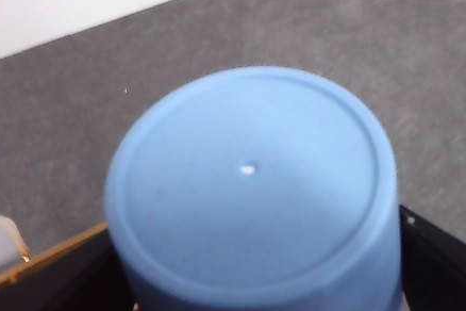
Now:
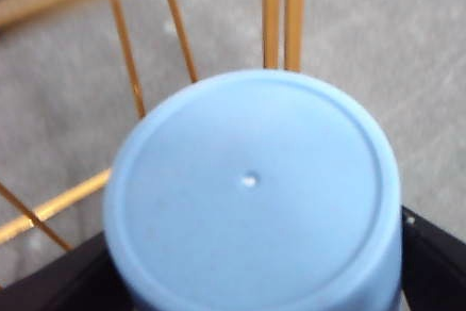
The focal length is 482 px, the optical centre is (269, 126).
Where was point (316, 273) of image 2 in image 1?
moved
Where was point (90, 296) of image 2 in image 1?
on the gripper
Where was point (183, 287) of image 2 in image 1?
moved
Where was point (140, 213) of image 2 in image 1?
moved
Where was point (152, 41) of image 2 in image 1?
hidden
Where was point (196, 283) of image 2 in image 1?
moved
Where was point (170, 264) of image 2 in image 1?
moved
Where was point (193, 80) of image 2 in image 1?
hidden
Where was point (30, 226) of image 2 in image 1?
out of view
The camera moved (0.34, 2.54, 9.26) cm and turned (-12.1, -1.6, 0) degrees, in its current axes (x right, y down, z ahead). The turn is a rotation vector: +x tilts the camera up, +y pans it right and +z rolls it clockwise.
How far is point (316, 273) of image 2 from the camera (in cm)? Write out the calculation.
Match in image 1: it moved, so can't triangulate
Depth by eye: about 8.2 cm
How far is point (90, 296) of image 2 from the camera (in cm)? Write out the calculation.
Match in image 1: it moves with the camera, so can't triangulate
Depth by eye: about 9.7 cm
